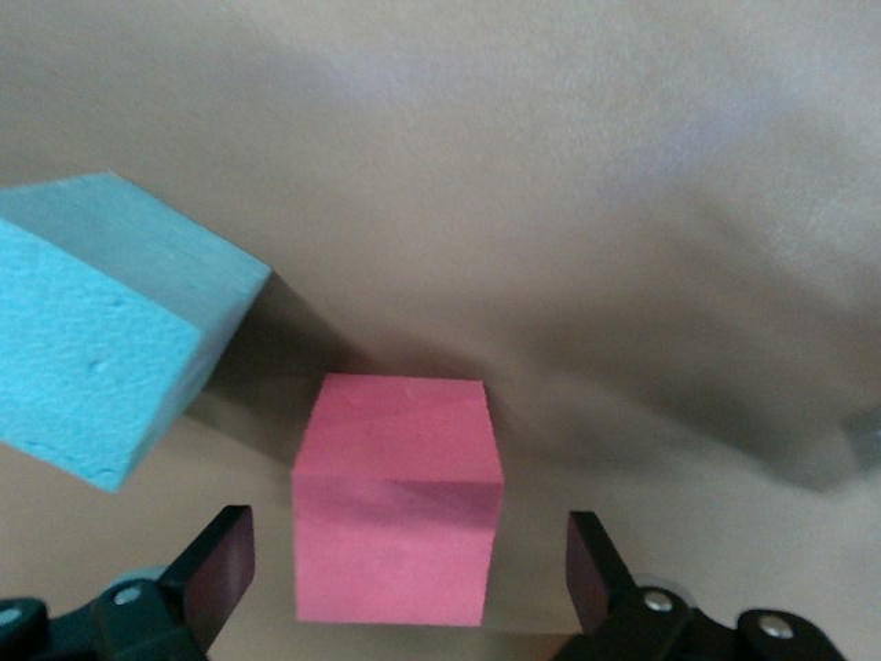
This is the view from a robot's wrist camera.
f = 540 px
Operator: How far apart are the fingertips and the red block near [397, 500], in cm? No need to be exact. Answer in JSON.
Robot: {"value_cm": 2}
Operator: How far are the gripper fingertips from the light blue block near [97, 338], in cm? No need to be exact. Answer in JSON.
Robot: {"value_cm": 10}
